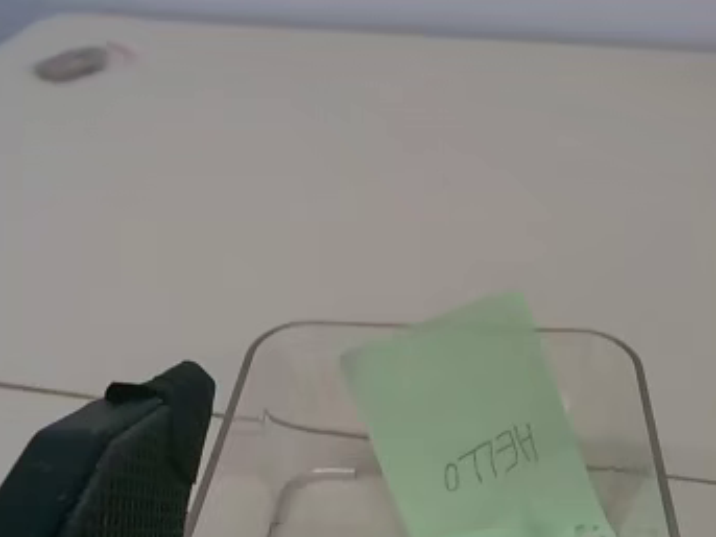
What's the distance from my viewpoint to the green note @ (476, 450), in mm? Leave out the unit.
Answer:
206
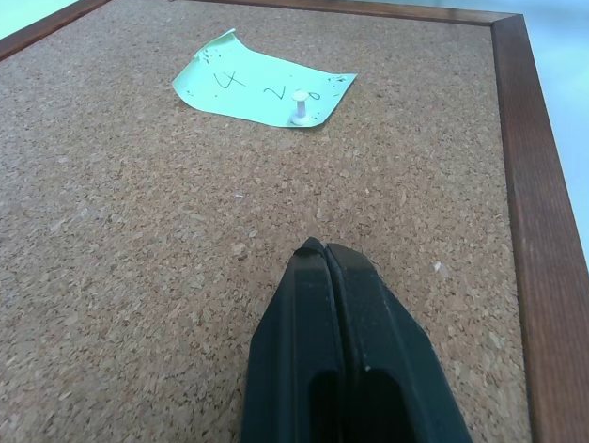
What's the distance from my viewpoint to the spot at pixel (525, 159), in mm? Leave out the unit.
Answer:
134
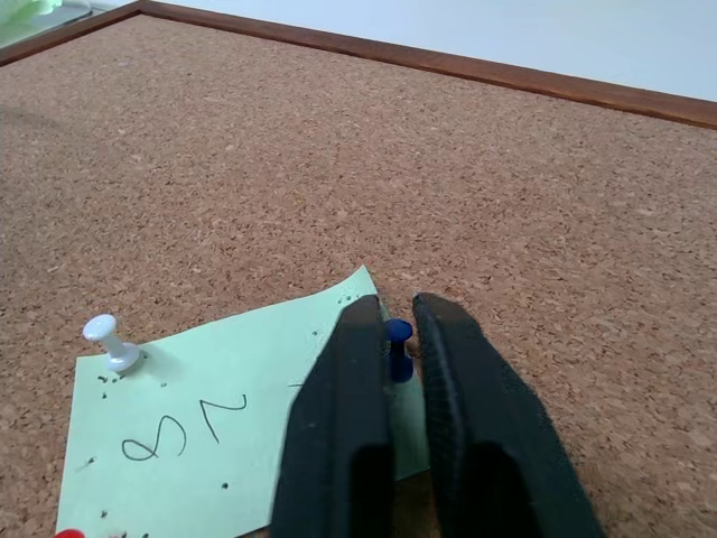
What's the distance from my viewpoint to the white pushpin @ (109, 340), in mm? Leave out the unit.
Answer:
95
